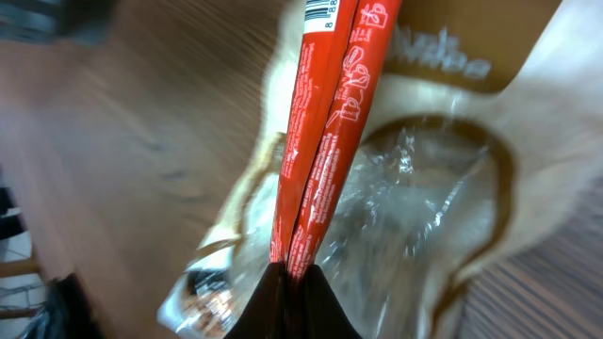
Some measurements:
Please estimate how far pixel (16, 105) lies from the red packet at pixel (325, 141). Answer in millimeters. about 565 millimeters
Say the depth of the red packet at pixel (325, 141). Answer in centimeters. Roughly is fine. about 8 centimeters
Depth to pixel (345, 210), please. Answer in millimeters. about 147 millimeters
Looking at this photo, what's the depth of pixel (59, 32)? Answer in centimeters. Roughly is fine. about 27 centimeters
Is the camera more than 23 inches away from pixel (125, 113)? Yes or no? no
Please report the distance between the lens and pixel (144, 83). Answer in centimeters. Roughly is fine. about 26 centimeters
